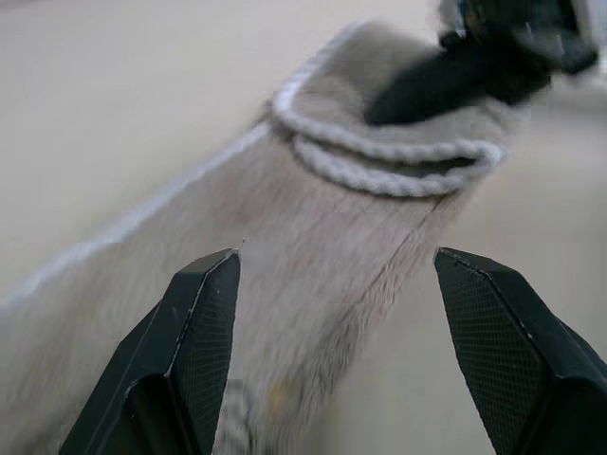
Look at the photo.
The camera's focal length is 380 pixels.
Could you estimate how far the spot at pixel x=390, y=438 is from the camera? (Unit: centimetres) Return JSON.
Answer:
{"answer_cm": 11}
How far is the spot at pixel x=17, y=319 from where the picture was taken? (Unit: centimetres) Return JSON.
Answer:
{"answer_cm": 13}
Is it the spot at pixel x=475, y=40 or the spot at pixel x=334, y=94 that's closer to the camera? Return JSON.
Answer:
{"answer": "spot at pixel x=475, y=40"}
Give me the difference in range between the spot at pixel x=471, y=209 and the spot at pixel x=51, y=373, the first being farther. (Unit: centimetres) Return JSON.
Answer:
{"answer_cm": 5}
How far is the spot at pixel x=358, y=127 from where the picture was taken? (Unit: centimetres) Return JSON.
Answer:
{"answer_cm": 19}
